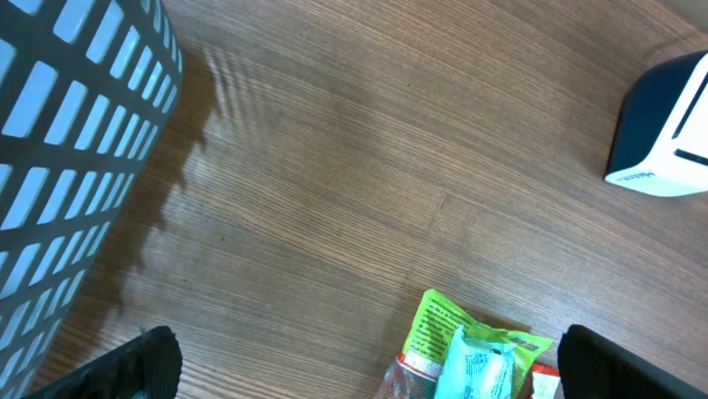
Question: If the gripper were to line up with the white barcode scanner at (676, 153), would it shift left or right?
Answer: Looks like right.

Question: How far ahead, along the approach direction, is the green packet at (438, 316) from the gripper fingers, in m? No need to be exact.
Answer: Approximately 0.19m.

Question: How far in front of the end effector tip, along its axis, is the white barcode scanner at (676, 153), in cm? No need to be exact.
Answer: Roughly 25cm ahead of the tips.

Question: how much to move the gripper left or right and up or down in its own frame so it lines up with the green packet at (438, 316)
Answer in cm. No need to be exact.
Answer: Go 6cm to the right and 16cm down.

